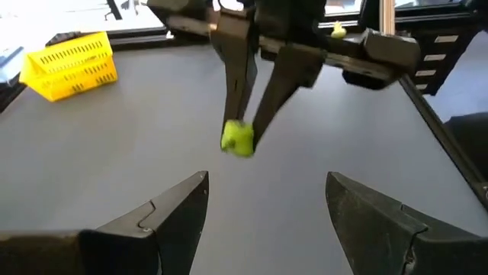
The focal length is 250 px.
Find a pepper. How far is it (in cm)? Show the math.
Position in the image: (238, 139)
Edges: (235, 155), (242, 121)
Size in the image = √((242 − 235)² + (155 − 121)²) = 35 px
Real size ≈ 2.3 cm
Depth = focal length × real size ÷ size in the image = 250 × 2.3 ÷ 35 = 16.4 cm
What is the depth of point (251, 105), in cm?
41.2
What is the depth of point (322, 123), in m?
0.379
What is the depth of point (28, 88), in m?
0.514
